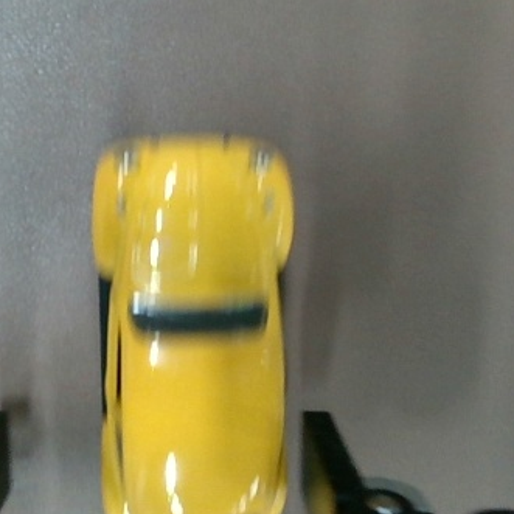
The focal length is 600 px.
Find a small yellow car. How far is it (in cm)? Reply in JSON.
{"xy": [193, 213], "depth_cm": 12.3}
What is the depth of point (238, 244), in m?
0.124
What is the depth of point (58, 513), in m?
0.159
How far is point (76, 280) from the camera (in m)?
0.154
